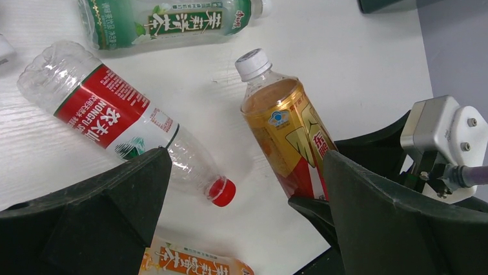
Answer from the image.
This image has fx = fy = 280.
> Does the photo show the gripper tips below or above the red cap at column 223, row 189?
In the photo, the gripper tips are above the red cap at column 223, row 189.
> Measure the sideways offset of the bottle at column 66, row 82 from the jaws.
Roughly 14.8 centimeters to the left for the bottle at column 66, row 82.
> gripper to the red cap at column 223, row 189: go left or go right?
Hmm, left.
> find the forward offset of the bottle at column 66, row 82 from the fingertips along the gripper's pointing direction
I'd say 8.3 centimeters.
